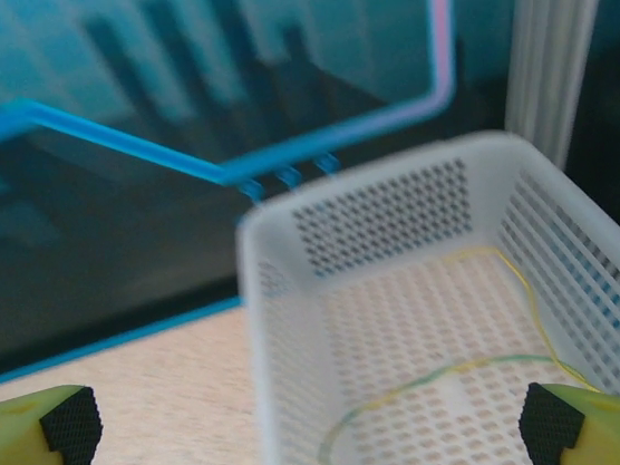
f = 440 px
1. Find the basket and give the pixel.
(280, 342)
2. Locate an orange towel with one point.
not visible
